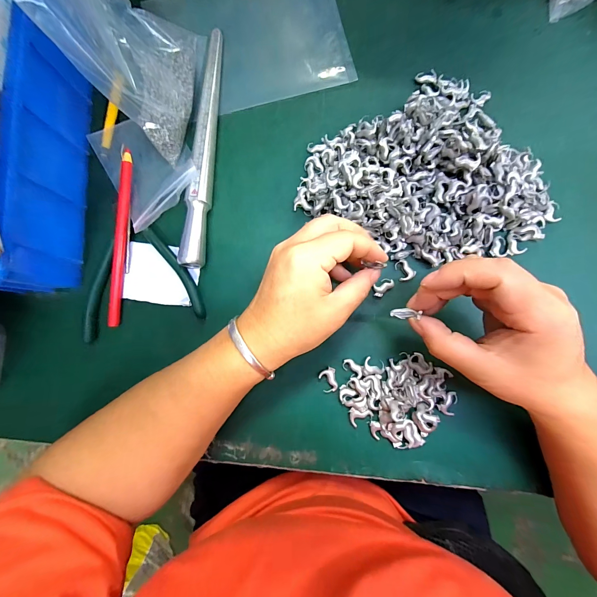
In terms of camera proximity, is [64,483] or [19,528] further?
[64,483]

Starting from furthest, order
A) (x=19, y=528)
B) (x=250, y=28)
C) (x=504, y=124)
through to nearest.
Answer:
1. (x=250, y=28)
2. (x=504, y=124)
3. (x=19, y=528)

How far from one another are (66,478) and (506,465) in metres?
0.338

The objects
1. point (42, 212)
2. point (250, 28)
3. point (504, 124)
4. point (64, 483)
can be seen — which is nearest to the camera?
point (64, 483)

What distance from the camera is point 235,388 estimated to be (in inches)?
8.01

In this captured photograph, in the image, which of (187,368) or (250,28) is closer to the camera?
(187,368)

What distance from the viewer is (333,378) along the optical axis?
257mm

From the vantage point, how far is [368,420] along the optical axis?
253mm

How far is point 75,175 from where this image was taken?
0.277 metres

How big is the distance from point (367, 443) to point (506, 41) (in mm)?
411

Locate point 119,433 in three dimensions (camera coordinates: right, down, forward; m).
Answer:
(-0.123, 0.092, 0.198)

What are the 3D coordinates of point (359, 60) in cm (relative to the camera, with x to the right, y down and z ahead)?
(6.1, -23.9, 29.1)

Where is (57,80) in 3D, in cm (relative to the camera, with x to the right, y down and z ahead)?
(-21.2, -19.2, 25.6)

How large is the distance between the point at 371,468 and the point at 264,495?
5.89 inches

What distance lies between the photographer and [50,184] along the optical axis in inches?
9.78

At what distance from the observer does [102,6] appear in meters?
0.254

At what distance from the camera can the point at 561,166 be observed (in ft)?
0.870

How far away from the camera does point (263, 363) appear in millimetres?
199

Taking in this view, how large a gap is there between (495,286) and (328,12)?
13.29 inches

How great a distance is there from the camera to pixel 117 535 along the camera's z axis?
189mm

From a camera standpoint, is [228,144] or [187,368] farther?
[228,144]

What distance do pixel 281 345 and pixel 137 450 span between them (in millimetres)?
124

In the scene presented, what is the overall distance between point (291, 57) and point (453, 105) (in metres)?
0.171
